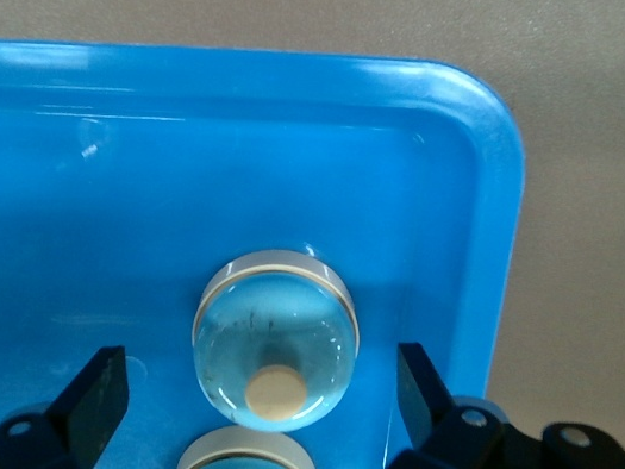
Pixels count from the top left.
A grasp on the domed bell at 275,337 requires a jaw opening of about 6.0cm.
